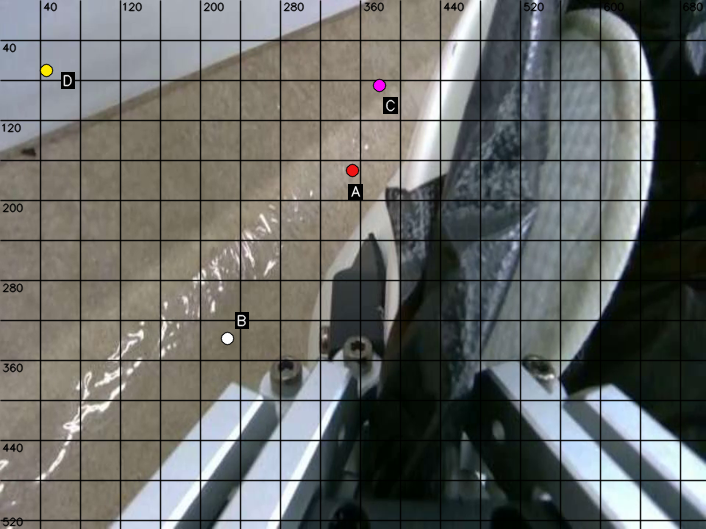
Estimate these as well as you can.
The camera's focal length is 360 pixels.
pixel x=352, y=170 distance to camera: 563 mm
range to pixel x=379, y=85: 665 mm
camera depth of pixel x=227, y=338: 393 mm
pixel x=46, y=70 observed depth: 325 mm
